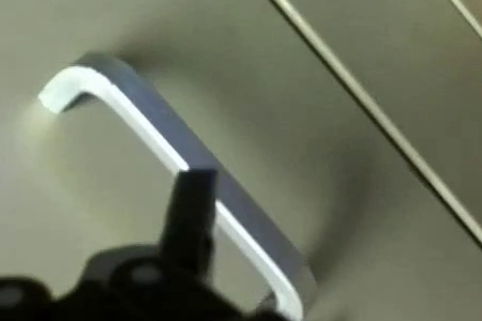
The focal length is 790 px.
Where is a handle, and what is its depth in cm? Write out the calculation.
Location: (101, 77)
Opposite edges: (65, 67), (314, 285)
Apparent size = sqrt((314 - 65)^2 + (285 - 67)^2) = 331 px
Actual size ≈ 9.1 cm
Distance = focal length * actual size / apparent size = 790 * 9.1 / 331 = 21.7 cm
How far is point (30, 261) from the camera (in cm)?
20.9
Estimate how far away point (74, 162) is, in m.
0.227
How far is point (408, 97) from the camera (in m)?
0.317
